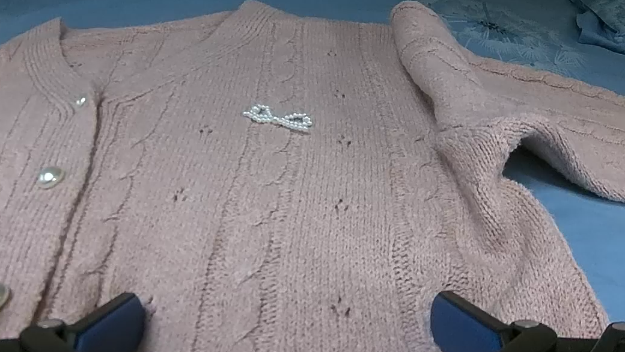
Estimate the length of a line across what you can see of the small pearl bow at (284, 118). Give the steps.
Physical size ≈ 3.8 cm
Edges: (246, 110), (313, 124)
Size in pixels = √((313 - 246)² + (124 - 110)²) = 68 px
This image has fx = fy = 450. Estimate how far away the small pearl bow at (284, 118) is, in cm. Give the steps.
Depth = focal length · physical size / size in pixels = 450 · 3.8 / 68 = 25.1 cm
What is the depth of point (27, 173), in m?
0.20
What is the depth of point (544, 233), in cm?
14.8
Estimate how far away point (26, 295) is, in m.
0.14
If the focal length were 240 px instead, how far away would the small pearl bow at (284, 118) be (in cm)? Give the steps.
Depth = focal length · physical size / size in pixels = 240 · 3.8 / 68 = 13.4 cm
